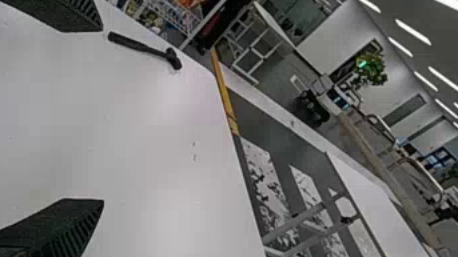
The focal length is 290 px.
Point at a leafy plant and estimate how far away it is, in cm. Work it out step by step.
Position in the image: (371, 76)
Opposite edges: (364, 54), (370, 84)
Size in pixels = √((370 − 364)² + (84 − 54)²) = 31 px
Actual size ≈ 82.3 cm
Distance = focal length × actual size ÷ size in pixels = 290 × 82.3 ÷ 31 = 769.9 cm
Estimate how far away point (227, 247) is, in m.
0.46
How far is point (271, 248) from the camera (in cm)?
167.6
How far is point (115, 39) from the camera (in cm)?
64.1
